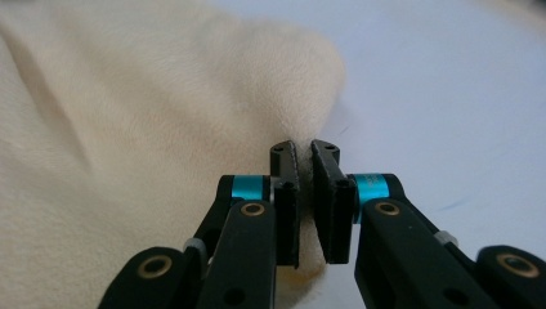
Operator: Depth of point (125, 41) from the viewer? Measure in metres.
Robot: 0.201 m
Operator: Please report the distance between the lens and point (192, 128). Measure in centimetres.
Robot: 16.3 cm
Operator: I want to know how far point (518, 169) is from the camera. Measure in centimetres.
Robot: 16.5 cm
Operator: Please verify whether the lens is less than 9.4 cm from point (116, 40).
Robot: Nope
